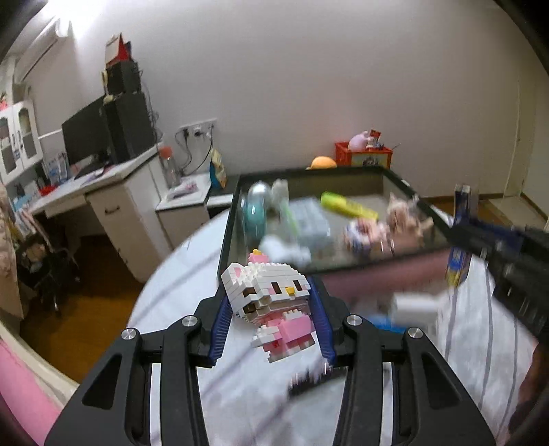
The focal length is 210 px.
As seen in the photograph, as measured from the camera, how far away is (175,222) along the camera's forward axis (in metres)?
1.076

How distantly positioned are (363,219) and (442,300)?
0.502 ft

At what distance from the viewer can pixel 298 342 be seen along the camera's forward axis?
0.091 meters

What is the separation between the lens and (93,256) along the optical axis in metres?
1.425

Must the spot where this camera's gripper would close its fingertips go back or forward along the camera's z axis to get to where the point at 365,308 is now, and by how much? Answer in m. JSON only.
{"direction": "forward", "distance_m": 0.061}

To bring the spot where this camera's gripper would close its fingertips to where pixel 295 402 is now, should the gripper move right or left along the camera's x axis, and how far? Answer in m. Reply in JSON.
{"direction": "right", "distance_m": 0.021}

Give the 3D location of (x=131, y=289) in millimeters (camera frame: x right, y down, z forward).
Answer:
(-896, 414, 1119)

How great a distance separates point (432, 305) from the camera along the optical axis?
0.145 meters

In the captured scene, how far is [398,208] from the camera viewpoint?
255 mm

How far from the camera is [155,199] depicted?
3.426 ft

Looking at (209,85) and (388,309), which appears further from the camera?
(209,85)

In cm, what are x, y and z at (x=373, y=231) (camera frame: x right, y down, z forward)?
(13.2, 0.7, 24.5)

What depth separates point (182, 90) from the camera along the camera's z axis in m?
0.996

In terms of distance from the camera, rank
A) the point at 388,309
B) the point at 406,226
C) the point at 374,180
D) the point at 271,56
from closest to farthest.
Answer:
the point at 388,309
the point at 406,226
the point at 374,180
the point at 271,56

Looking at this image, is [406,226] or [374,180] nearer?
[406,226]

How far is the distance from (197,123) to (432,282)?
1329 millimetres

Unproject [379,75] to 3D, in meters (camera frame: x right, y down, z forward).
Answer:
(0.707, -0.968, 0.965)

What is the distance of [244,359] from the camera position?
16.3cm

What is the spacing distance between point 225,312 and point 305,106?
1289 millimetres

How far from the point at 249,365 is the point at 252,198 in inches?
8.19

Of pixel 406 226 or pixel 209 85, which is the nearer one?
pixel 406 226

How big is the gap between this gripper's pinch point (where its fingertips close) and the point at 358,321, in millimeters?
68

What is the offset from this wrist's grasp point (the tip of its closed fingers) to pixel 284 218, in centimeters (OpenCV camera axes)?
(2.1, -4.4, 15.2)

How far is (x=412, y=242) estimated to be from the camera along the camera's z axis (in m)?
0.194

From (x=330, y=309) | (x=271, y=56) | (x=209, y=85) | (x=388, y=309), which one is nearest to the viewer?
(x=330, y=309)

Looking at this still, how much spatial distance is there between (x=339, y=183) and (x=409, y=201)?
0.436ft

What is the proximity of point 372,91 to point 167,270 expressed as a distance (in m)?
1.446
